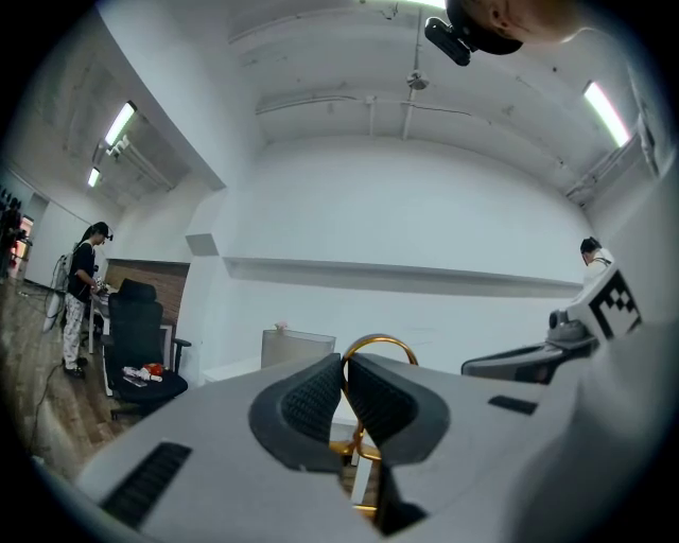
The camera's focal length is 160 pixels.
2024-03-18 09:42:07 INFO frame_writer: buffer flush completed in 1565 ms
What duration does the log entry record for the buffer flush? 1565 ms
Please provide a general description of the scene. The photograph shows an indoor workspace with pale walls, bright strip lights and a wood-look floor, seen through a wide-angle lens. A gripper with dark, textured fingers holds a gold-coloured looped object in the foreground. People are visible around the edges of the view, including one standing at a desk on the left.
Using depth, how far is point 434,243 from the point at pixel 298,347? 1090 mm
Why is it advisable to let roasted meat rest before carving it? Resting allows the juices to redistribute, so that less liquid is lost when the meat is cut.
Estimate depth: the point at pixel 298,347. 680 mm
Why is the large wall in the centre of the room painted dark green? The wall is white, not green.
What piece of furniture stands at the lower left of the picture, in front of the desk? It is a black office chair with armrests and a headrest.
